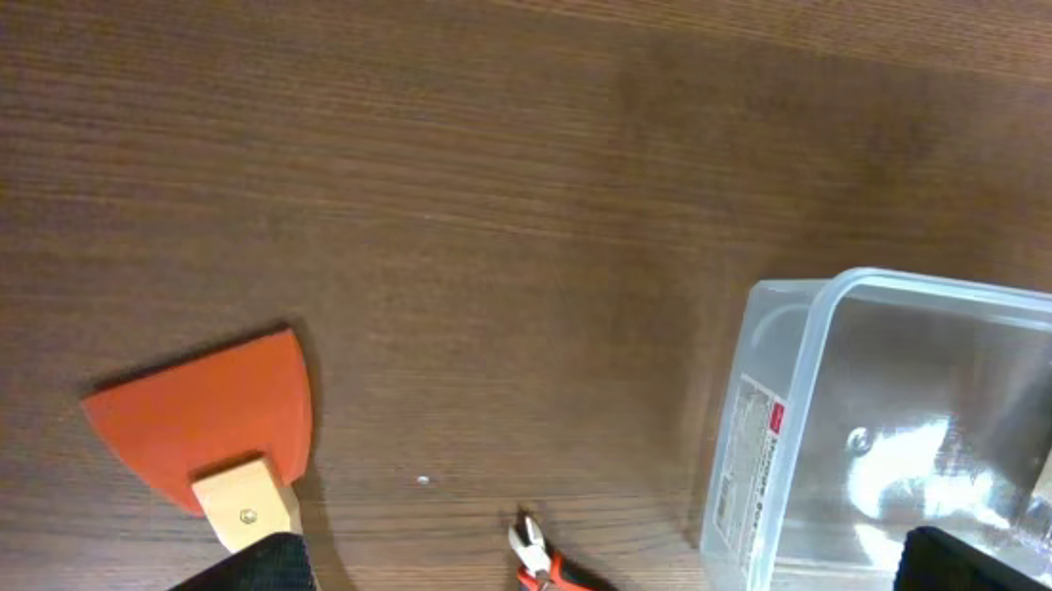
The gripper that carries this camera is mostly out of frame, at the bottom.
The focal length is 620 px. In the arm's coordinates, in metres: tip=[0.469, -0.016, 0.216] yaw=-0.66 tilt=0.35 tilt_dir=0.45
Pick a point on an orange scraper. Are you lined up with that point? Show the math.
Orange scraper: at (202, 426)
Spot straight below the gripper: (534, 347)
Gap right in the picture ≈ -0.157 m
Gap up in the picture ≈ -0.034 m
Picture right, in the arm's axes = (cos(yaw), sin(yaw)) = (cos(-0.66), sin(-0.66)) = (0.790, -0.613)
Picture up, in the arm's axes = (-sin(yaw), cos(yaw)) = (0.613, 0.790)
Move = gap right * picture right + gap up * picture up = -0.157 * (0.790, -0.613) + (-0.034) * (0.613, 0.790) = (-0.145, 0.069) m
Target = tip + move = (0.469, -0.016) + (-0.145, 0.069) = (0.324, 0.053) m
Distance to move = sqrt((-0.145)^2 + 0.069^2) = 0.161 m
Lined up (within 0.02 m)? 0.161 >= 0.02, so no
